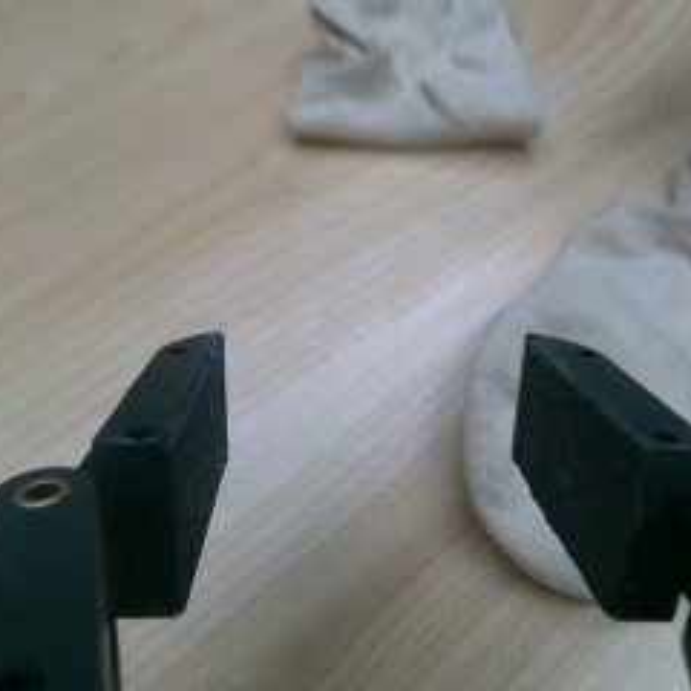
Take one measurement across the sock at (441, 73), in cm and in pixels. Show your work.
Actual span: about 7.9 cm
Edge pixels: (303, 73), (525, 73)
Apparent span = 525 - 303 = 222 px
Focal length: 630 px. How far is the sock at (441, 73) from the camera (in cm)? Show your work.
Distance from the camera = focal length * actual span / apparent span = 630 * 7.9 / 222 = 22.4 cm
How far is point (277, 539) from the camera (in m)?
0.147
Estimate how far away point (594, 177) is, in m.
0.210
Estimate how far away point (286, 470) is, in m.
0.157
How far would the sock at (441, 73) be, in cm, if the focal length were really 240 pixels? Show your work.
Distance from the camera = focal length * actual span / apparent span = 240 * 7.9 / 222 = 8.5 cm
